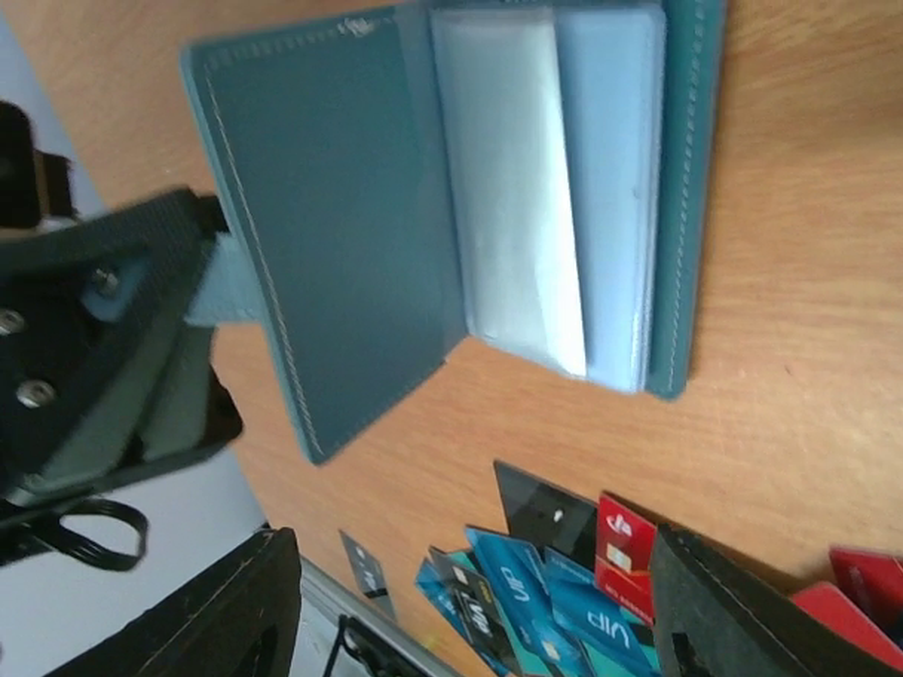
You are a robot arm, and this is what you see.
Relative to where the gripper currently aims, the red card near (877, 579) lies 105 mm to the right and 47 mm down.
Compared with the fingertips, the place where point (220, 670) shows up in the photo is lower.
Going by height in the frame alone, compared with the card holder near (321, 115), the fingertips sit lower.
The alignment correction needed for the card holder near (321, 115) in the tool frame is 32 mm to the left and 64 mm up.
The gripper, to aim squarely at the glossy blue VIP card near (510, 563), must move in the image down.
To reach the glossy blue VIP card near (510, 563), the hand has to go right.
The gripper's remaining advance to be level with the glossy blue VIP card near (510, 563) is 145 mm.
